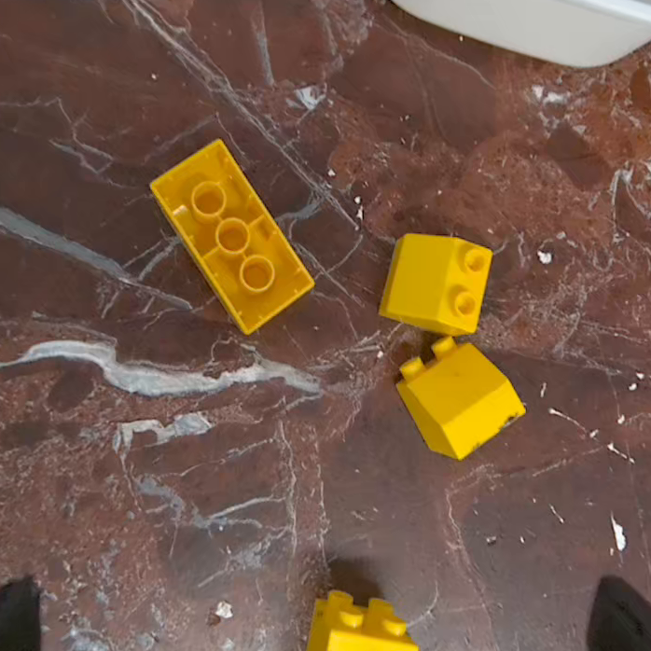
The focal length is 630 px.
| the yellow lego at x=251, y=266 span across | 3 centimetres |
| distance from camera to the yellow lego at x=251, y=266 | 24 centimetres |
| the yellow lego at x=251, y=266 length estimate | 6 centimetres |
